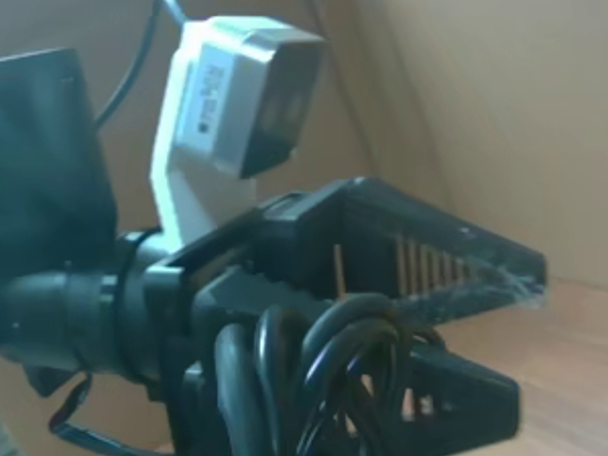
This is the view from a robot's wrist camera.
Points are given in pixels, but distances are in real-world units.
The estimated distance from pixel (x=362, y=196) to pixel (x=143, y=161) is 74.1 cm.
From the lens, pixel (x=574, y=74) is about 77.0 cm away.
From where the picture was taken, pixel (x=399, y=96) is about 105.9 cm away.
Given pixel (x=348, y=25) and pixel (x=362, y=196), the farther one from the lens is pixel (x=348, y=25).
distance from pixel (x=399, y=96) to pixel (x=348, y=25) is roughly 13.6 cm
Measured from the camera, the farther of pixel (x=338, y=153) and pixel (x=495, y=7) is pixel (x=338, y=153).
Pixel (x=143, y=161) sits 94.7 cm from the camera.
